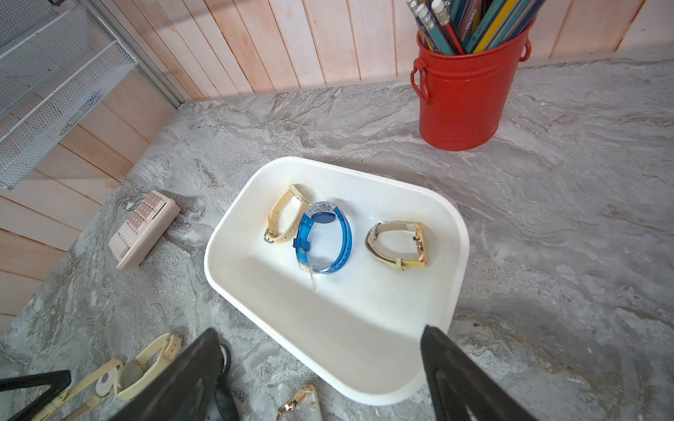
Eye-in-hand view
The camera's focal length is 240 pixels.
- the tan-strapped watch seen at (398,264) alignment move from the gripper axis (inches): right by 2.9, then down by 2.5
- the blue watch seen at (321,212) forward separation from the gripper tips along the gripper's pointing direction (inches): 7.4
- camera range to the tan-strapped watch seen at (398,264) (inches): 9.3
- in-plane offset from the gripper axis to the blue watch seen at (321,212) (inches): left by 0.2, then down by 1.7
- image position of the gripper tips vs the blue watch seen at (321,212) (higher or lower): lower
